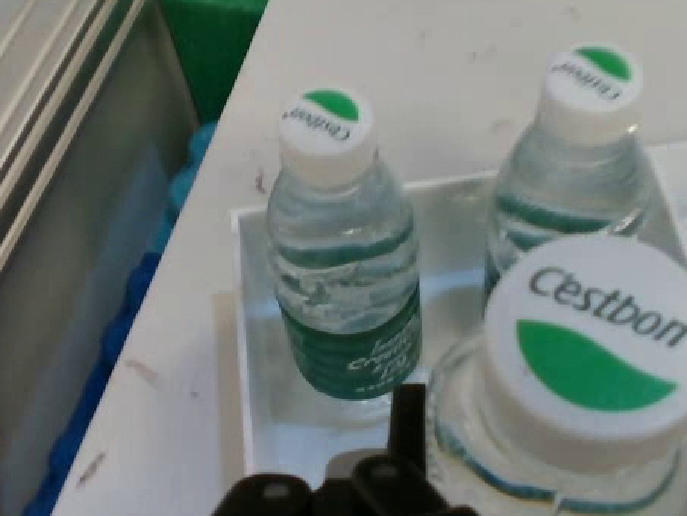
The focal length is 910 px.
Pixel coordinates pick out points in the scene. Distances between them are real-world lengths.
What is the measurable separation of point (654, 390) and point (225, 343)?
367 millimetres

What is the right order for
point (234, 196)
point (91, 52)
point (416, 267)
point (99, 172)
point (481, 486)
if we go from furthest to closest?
point (99, 172) → point (91, 52) → point (234, 196) → point (416, 267) → point (481, 486)

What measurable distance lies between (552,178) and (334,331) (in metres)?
0.105

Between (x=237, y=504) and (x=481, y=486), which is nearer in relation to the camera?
(x=237, y=504)

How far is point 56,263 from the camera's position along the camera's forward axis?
80.3 centimetres

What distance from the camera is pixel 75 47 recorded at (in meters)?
0.648

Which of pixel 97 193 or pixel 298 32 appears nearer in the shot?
pixel 298 32

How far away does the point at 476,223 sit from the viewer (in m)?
0.452

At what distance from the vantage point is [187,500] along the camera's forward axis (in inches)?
17.11

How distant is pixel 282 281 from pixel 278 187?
4.1 cm

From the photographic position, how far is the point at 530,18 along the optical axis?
1.939 feet

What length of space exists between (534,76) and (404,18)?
9.9cm

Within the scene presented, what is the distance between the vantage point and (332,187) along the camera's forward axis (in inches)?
12.23

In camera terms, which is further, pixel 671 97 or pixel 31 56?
pixel 31 56

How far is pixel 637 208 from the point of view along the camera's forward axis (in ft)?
1.104

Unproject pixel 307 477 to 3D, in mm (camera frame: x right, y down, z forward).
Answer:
(-17, 103, 430)

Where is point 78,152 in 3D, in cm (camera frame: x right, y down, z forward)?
(-22.7, -9.0, 80.0)

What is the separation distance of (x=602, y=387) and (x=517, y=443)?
0.017m

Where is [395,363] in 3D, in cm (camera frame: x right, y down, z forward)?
(2.2, 4.6, 39.6)

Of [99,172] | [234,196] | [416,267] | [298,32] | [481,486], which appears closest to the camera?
[481,486]

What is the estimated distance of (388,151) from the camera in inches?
21.34

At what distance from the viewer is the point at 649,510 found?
0.147m

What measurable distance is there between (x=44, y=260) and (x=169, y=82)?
269 millimetres
